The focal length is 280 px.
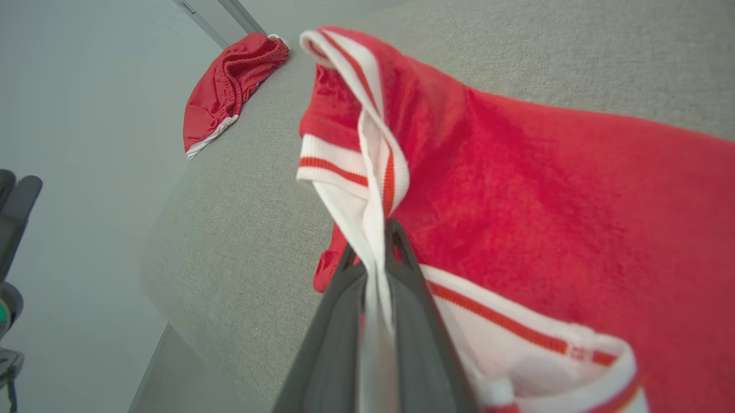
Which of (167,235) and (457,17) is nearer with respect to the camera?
(457,17)

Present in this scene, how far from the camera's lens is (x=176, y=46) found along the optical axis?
755 mm

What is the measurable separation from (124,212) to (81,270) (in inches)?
6.03

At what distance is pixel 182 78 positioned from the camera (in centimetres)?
78.0

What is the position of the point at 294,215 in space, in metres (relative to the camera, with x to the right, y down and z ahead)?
(-0.068, 0.010, 0.265)

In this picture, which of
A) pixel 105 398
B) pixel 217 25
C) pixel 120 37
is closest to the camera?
pixel 105 398

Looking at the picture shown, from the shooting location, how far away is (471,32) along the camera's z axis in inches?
10.17

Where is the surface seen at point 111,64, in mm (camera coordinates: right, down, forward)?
(-607, -335, 641)

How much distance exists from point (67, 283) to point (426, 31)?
79.8 centimetres

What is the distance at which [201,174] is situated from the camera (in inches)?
16.34

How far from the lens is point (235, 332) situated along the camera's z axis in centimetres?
25.7

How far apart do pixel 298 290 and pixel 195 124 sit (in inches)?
15.43

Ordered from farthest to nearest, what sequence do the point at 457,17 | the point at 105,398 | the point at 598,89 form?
1. the point at 105,398
2. the point at 457,17
3. the point at 598,89

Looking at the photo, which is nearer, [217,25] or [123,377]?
[123,377]

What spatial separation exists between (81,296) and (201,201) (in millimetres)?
463

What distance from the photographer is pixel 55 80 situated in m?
0.565

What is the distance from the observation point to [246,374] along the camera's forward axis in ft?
0.773

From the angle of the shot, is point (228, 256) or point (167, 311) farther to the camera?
point (167, 311)

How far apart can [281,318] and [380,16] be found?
0.383 m

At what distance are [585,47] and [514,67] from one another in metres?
0.046

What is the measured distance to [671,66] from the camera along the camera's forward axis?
0.157 metres

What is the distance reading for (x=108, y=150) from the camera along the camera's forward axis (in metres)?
0.654

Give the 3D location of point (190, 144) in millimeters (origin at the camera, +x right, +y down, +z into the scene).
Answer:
(-298, -103, 472)
